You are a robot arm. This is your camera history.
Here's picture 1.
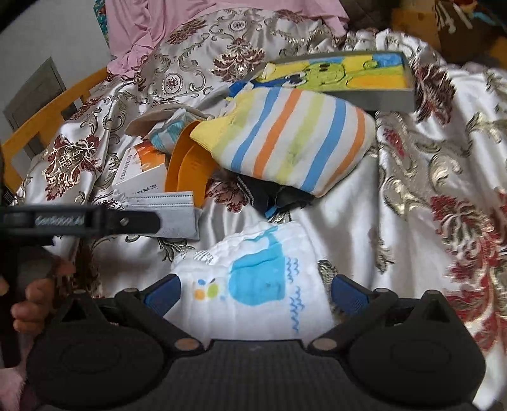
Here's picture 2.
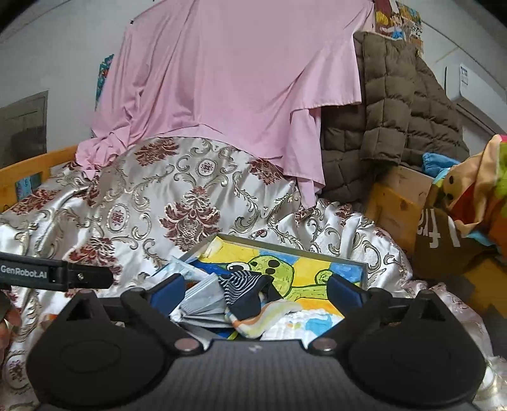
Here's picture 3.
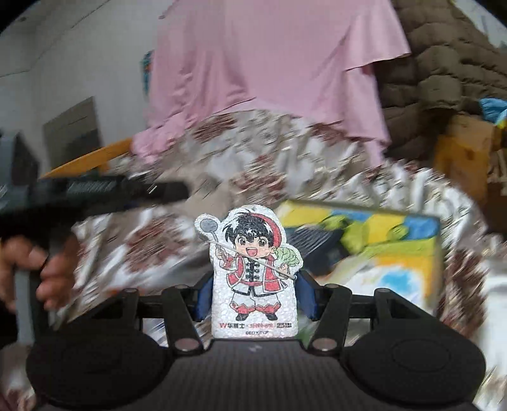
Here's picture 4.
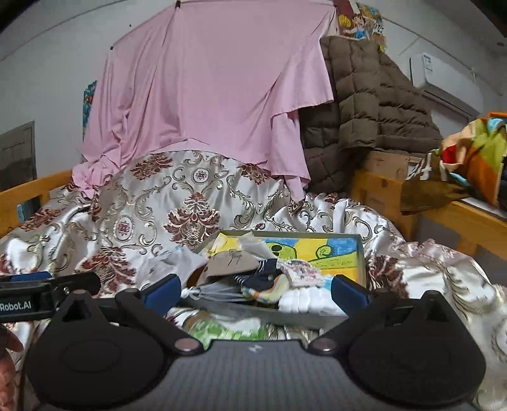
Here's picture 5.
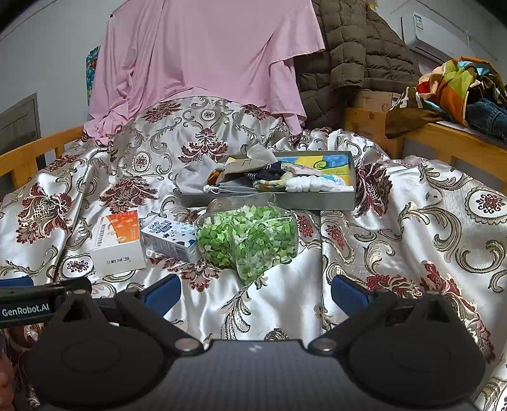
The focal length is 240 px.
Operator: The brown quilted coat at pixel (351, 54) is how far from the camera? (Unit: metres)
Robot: 0.604 m.
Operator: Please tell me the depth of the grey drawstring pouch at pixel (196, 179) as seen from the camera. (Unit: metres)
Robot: 0.436 m.
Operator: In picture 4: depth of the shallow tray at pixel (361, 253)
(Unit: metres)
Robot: 0.418 m.
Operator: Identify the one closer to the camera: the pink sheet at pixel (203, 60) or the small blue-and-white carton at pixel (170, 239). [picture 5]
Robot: The small blue-and-white carton.
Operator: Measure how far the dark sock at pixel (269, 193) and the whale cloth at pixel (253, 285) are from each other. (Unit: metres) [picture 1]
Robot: 0.095 m.
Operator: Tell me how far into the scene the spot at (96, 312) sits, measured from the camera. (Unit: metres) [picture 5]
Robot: 0.062 m.
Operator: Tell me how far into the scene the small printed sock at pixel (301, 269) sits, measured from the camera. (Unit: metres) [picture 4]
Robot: 0.363 m.
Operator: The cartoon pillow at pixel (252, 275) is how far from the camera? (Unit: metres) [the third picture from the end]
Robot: 0.114 m.
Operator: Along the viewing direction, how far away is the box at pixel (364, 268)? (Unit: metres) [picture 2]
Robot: 0.417 m.
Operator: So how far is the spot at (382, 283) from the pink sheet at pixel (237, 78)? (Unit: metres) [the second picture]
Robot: 0.981 m.
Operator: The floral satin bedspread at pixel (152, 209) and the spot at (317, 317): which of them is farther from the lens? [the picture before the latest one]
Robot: The floral satin bedspread at pixel (152, 209).
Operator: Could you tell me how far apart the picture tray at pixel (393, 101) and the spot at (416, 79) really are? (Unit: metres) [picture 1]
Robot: 0.105 m.
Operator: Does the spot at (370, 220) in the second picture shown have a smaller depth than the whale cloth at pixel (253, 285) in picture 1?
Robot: No.
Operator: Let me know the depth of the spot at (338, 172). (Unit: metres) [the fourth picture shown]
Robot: 0.754 m.
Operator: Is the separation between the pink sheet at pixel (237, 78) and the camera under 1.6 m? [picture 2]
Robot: Yes.
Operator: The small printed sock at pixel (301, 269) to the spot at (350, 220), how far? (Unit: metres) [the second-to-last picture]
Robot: 0.236 m.
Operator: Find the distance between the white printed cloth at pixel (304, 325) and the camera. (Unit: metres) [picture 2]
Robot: 0.280 m.
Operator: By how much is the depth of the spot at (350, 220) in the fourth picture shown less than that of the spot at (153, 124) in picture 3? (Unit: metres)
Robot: 0.563 m.
